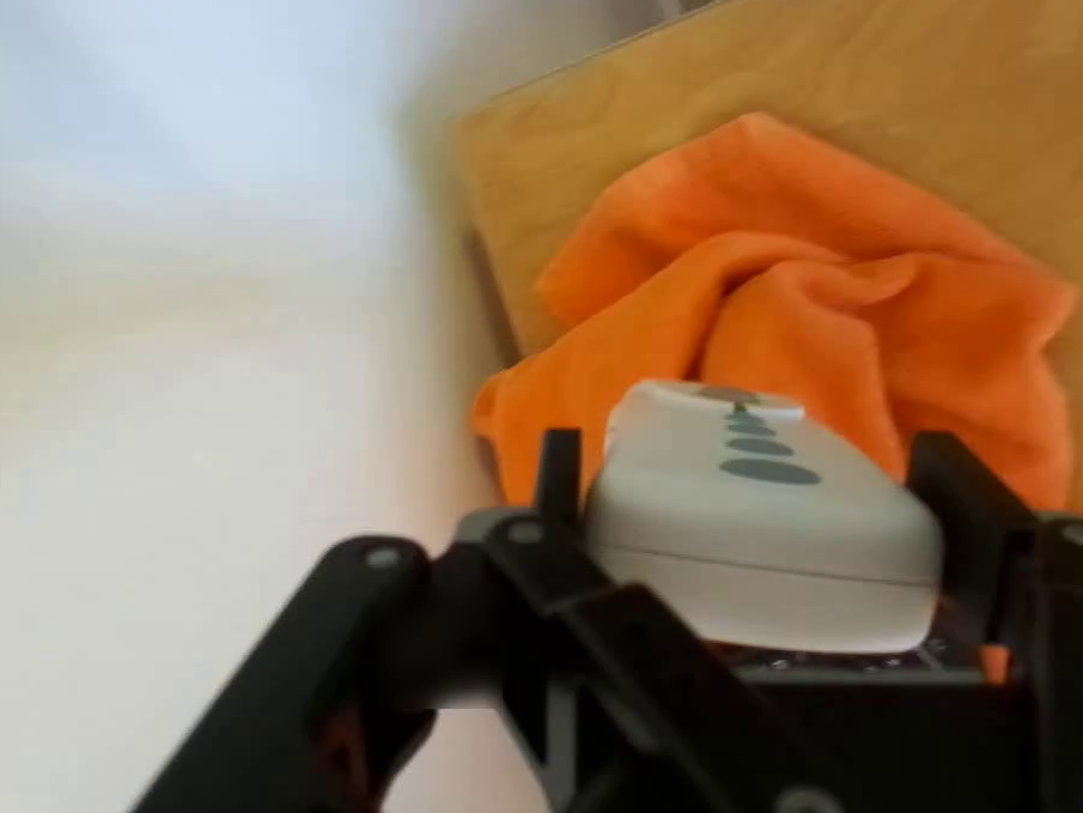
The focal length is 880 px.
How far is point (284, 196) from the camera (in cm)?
44.3
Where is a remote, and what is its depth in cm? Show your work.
Position in the image: (767, 537)
Opposite edges: (591, 491), (942, 553)
Span in the image = sqrt((942 - 591)^2 + (553 - 491)^2) = 356 px
True span: about 5.7 cm
Distance from the camera = focal length * true span / span in the image = 880 * 5.7 / 356 = 14.1 cm
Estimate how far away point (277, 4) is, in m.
0.46
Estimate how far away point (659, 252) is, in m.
0.42
